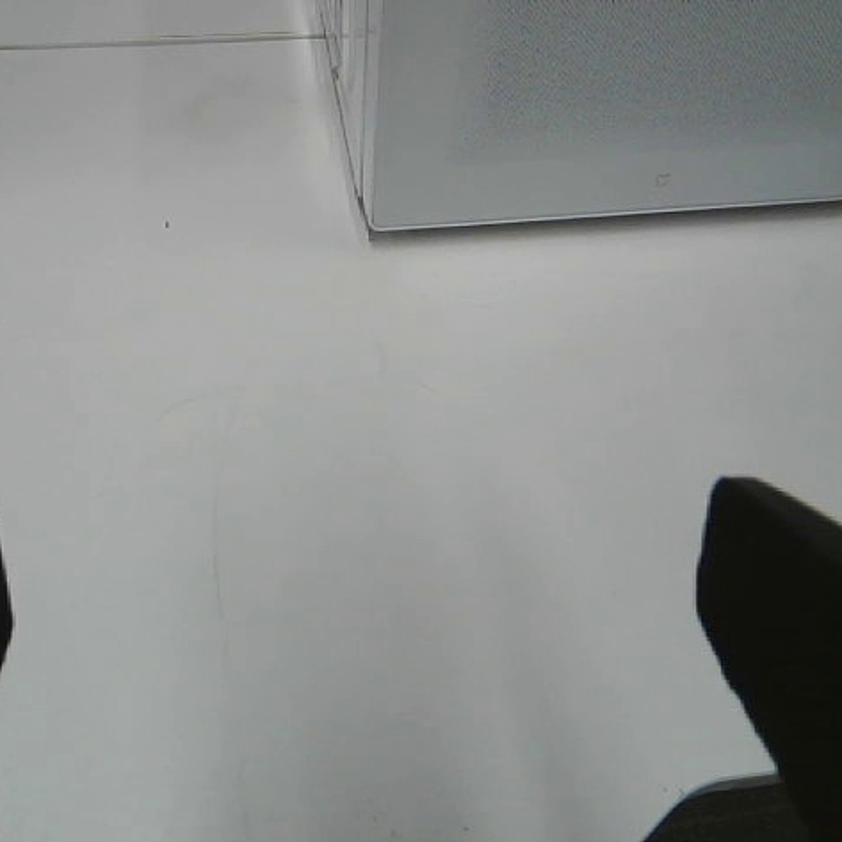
(1) Looking at the image, does the microwave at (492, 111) sit to the right of the end effector?
A. No B. Yes
Solution: B
(2) State the up/down offset of the microwave from the gripper's pointing line in the end effector's frame.
A. 1.7 inches down B. 1.7 inches up
Solution: B
